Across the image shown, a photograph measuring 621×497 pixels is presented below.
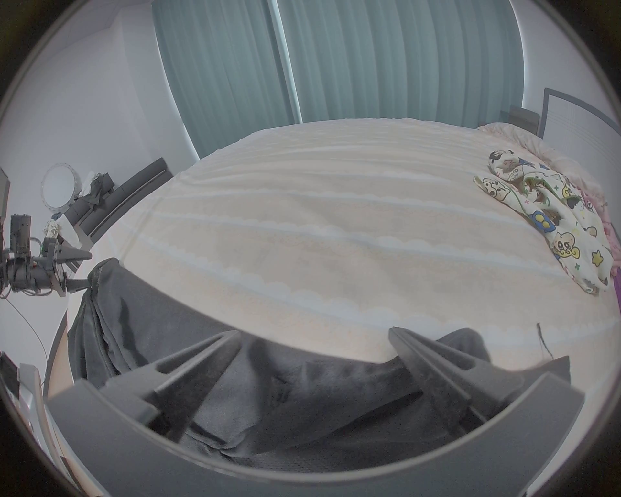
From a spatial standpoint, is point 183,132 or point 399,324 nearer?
point 399,324

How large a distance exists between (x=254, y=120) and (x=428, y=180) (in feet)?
5.638

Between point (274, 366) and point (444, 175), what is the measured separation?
351mm

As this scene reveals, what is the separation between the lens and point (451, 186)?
20.1 cm

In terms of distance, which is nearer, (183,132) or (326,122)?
(326,122)

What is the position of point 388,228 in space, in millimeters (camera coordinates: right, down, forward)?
(82, -21, 165)

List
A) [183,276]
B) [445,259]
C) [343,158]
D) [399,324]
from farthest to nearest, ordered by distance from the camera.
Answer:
1. [343,158]
2. [183,276]
3. [445,259]
4. [399,324]

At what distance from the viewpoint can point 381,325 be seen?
10.4 cm

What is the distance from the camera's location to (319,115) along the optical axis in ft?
3.738

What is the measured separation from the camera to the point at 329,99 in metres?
1.014

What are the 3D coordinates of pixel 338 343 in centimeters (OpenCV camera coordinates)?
(1.9, 6.3, 10.2)

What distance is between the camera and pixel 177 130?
1465mm

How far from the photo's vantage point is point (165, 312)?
13.0cm

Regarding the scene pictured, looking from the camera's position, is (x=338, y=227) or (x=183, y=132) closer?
(x=338, y=227)

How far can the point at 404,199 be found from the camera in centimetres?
19.5

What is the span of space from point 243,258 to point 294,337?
0.333 ft

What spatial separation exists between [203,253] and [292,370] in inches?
6.90

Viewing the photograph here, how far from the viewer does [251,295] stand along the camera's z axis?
5.50 inches

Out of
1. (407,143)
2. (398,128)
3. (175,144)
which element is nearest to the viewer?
(407,143)

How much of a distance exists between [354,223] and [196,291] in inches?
7.24

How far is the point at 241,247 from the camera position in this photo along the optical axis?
186mm

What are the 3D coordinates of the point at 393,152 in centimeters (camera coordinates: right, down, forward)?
(18.7, -21.5, 32.1)

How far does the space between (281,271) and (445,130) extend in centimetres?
84.8
